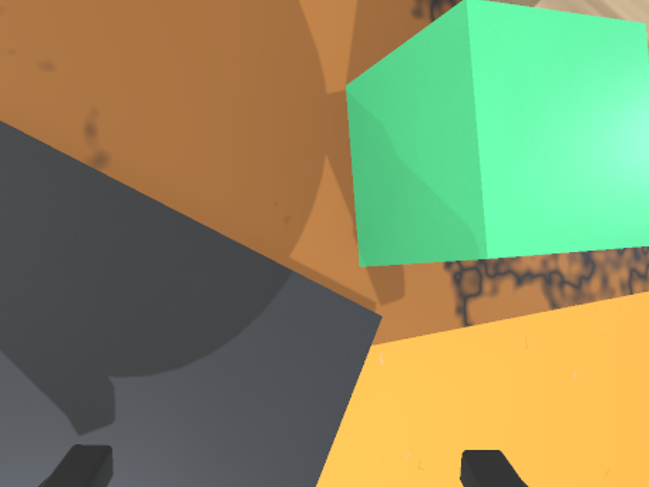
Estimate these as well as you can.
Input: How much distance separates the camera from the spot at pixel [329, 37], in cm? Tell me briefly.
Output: I'd estimate 14.9cm.
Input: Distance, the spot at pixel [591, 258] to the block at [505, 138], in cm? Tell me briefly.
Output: Approximately 9.6cm.
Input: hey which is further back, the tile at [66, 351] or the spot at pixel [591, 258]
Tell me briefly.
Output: The spot at pixel [591, 258] lies farther out.
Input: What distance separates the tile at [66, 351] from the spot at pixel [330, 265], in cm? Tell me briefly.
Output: roughly 6.6cm
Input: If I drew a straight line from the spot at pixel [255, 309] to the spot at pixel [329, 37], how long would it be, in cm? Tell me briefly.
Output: That's roughly 7.5cm.
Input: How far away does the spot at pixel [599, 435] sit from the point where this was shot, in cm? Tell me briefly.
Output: The camera is 18.1cm from the spot at pixel [599, 435].
